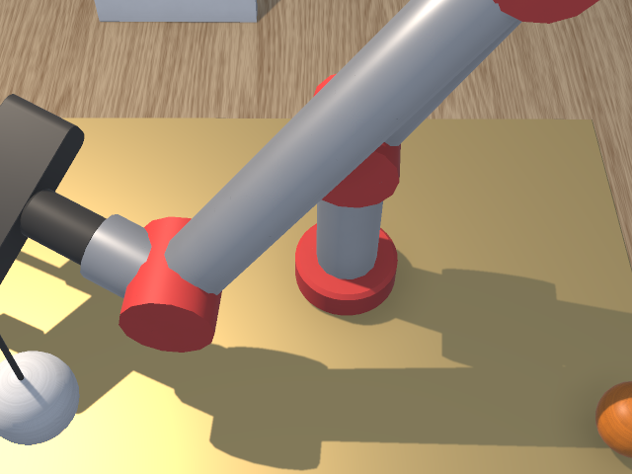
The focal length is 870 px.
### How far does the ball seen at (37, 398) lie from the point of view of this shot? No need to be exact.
Roughly 51cm.

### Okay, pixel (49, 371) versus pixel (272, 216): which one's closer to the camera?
Pixel (49, 371).

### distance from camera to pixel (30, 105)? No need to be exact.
Roughly 71cm.

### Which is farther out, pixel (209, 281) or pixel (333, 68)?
Pixel (333, 68).

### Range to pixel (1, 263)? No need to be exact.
Roughly 70cm.

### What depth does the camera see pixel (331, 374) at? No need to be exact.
Roughly 79cm.

